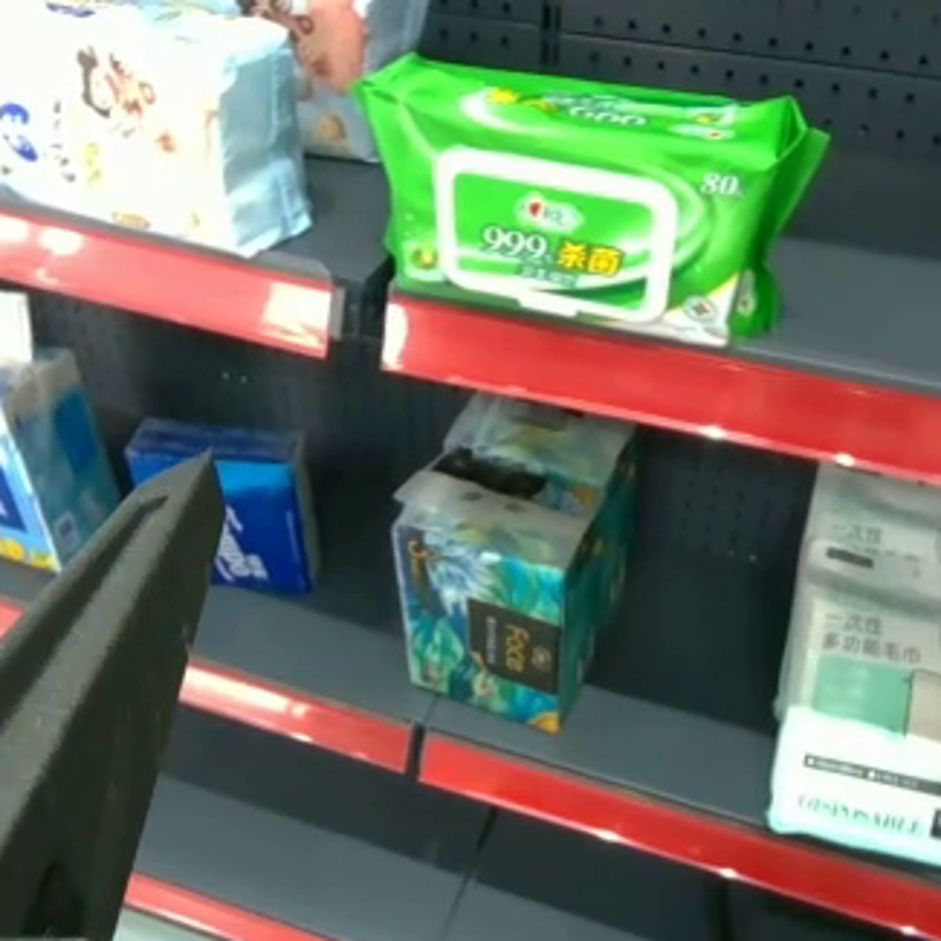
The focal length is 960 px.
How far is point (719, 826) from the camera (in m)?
0.702
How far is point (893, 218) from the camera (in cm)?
58.2
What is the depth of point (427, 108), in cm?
42.9
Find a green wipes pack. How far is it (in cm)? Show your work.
Position in the image: (583, 189)
Endpoints: (386, 184), (786, 224)
Size in pixels = sqrt((786 - 386)^2 + (224 - 184)^2) = 402 px
Real size ≈ 18.7 cm
Depth = focal length * real size / size in pixels = 960 * 18.7 / 402 = 44.7 cm
